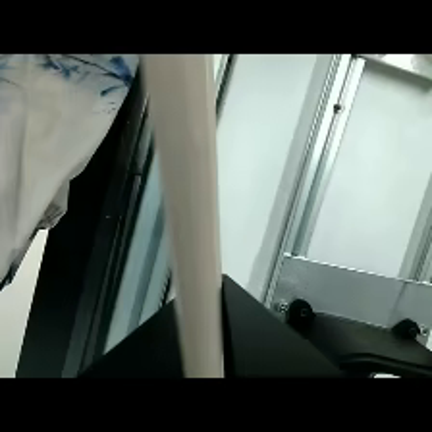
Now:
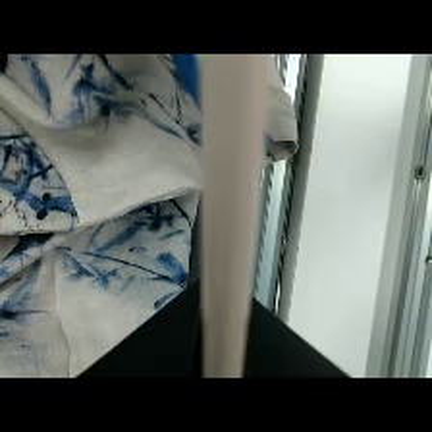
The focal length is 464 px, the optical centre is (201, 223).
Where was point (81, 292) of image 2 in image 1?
[43, 79]
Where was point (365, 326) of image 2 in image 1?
[278, 161]
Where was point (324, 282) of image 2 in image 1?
[247, 116]
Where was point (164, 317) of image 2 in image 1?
on the gripper
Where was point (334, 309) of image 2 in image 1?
[253, 141]
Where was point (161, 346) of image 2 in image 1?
on the gripper
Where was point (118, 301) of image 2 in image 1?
[70, 90]
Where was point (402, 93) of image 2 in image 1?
out of view
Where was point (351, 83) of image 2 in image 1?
out of view
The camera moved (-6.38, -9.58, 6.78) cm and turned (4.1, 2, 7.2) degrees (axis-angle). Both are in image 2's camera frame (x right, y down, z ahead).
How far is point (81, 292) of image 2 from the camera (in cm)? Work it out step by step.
Match in image 1: (43, 79)
Lens distortion: small
Corrected for the turn = (43, 79) rotated by (-4.1, -2, -7.2) degrees = (13, 135)
Disparity in y = 135 - 292 = -157 px
Pixels from centre = 135 - 223 = -88 px
Depth = (focal length × move down - pixels from centre × move ahead) / disparity = (464 × (-9.58) - (-88) × 6.78) / (-157) = (-4445.12 - (-596.64)) / (-157) = -3848.48 / (-157) = 24.5 cm
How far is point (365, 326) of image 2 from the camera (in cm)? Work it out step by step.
Match in image 1: (278, 161)
Lens distortion: small
Corrected for the turn = (278, 161) rotated by (-4.1, -2, -7.2) degrees = (255, 187)
Disparity in y = 187 - 326 = -139 px
Pixels from centre = 187 - 223 = -36 px
Depth = (focal length × move down - pixels from centre × move ahead) / disparity = (464 × (-9.58) - (-36) × 6.78) / (-139) = (-4445.12 - (-244.08)) / (-139) = -4201.04 / (-139) = 30.2 cm
